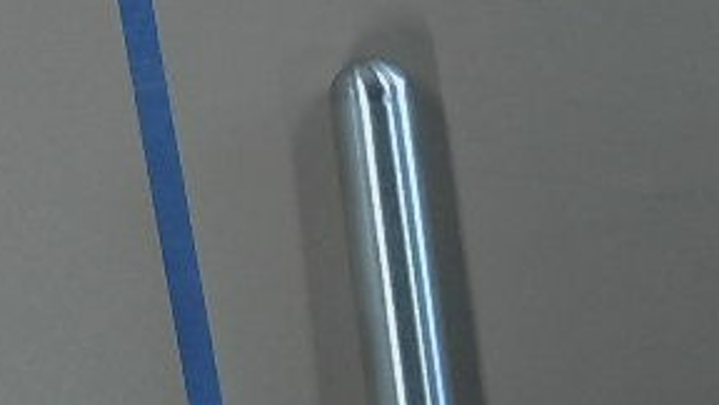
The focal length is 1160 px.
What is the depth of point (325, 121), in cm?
34.6
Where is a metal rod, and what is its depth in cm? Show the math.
Pixel: (373, 106)
Opposite edges: (367, 371), (444, 362)
Apparent span = sqrt((444 - 367)**2 + (371 - 362)**2) = 78 px
True span ~ 2.2 cm
Distance from the camera = focal length * true span / apparent span = 1160 * 2.2 / 78 = 32.7 cm
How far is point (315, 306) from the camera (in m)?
0.346
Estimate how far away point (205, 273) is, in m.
0.343
